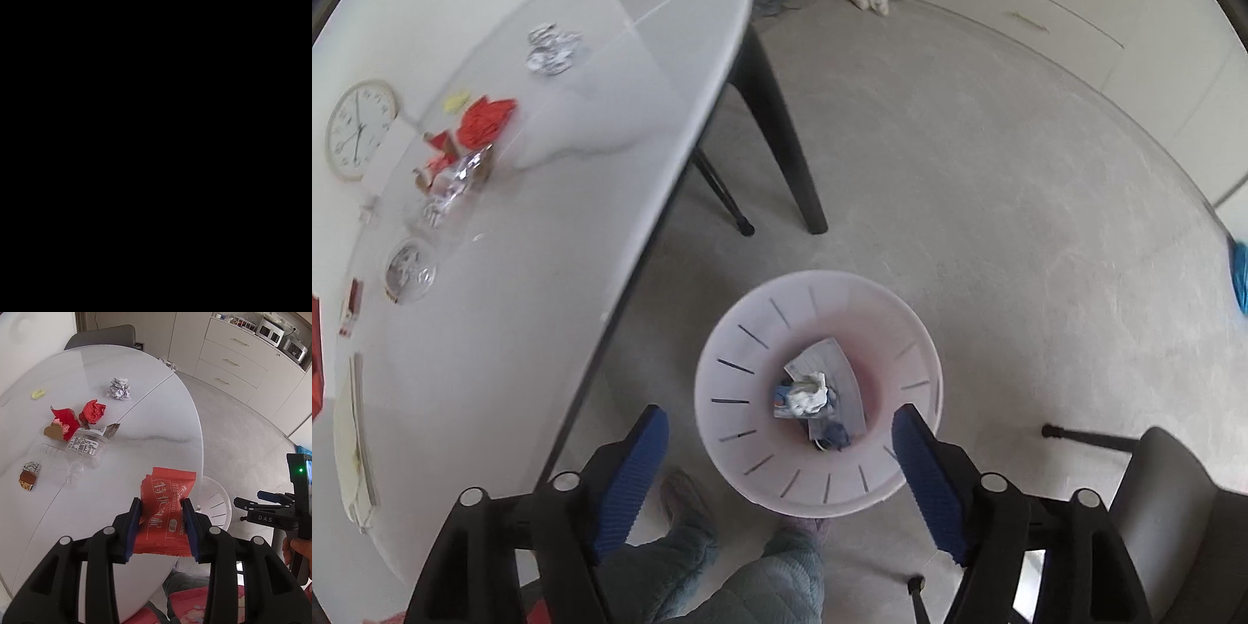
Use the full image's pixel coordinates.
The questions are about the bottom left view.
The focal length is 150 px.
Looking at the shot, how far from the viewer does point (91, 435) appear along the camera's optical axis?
24.9 centimetres

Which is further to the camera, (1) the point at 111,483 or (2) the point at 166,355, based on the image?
(2) the point at 166,355

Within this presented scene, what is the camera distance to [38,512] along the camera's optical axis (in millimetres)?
215

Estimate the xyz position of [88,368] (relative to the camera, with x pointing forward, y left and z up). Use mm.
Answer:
(427, 262, 379)

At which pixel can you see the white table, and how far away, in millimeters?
(140, 456), 285 millimeters

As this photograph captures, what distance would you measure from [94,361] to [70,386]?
0.191 meters

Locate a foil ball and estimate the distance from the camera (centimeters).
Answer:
(119, 389), 32.0 centimeters

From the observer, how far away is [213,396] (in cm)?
155.9

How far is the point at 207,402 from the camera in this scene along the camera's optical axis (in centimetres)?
149.3

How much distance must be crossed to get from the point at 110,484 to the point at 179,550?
19.3 cm

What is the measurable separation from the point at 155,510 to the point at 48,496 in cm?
24.7

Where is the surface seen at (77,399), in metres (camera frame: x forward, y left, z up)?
(0.345, 0.223, 0.192)

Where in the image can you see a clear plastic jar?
(84,445)

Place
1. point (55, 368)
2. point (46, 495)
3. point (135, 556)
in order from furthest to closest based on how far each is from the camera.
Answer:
point (55, 368)
point (46, 495)
point (135, 556)

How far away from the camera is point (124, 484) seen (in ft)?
0.850

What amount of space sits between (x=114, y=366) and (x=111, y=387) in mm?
194

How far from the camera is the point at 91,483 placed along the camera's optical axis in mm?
253

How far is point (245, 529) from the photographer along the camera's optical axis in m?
0.963

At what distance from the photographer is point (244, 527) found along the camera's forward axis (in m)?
0.970

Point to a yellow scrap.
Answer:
[39,393]

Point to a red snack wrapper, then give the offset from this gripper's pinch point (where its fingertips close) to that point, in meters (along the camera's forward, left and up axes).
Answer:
(164, 504), offset (-0.023, -0.002, 0.008)

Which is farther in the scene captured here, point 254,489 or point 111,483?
point 254,489

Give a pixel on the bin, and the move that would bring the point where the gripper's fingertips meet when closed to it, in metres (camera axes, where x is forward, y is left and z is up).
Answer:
(214, 501), offset (0.436, -0.236, -0.105)
